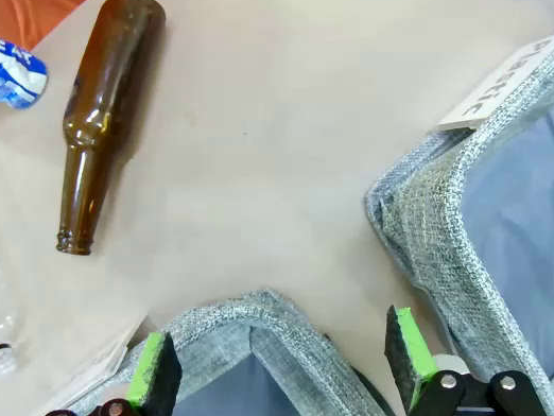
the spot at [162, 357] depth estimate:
11.9 cm
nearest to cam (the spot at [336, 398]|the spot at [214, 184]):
The spot at [336, 398]
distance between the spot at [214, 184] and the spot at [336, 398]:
16.3 cm
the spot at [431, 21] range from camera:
26.4 cm
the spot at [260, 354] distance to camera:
23.6 cm
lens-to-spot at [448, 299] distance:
15.9 cm
